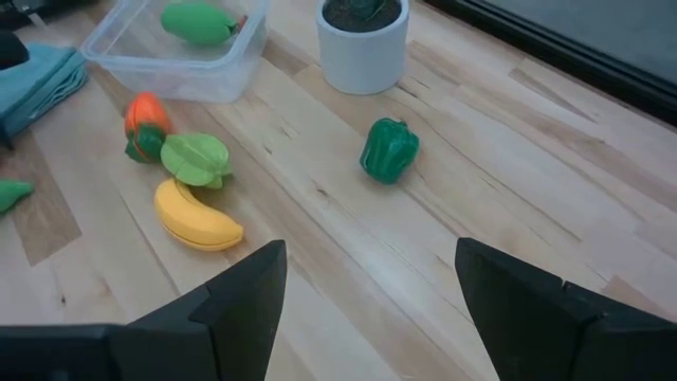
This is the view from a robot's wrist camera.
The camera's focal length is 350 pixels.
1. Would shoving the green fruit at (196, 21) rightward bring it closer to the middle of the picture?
yes
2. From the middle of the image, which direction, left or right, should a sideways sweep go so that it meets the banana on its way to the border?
left
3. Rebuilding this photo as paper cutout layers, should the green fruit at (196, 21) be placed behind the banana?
yes
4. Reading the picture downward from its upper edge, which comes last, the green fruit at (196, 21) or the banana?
the banana
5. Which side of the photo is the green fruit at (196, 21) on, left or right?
left
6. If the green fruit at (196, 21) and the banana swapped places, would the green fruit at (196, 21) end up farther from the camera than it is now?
no
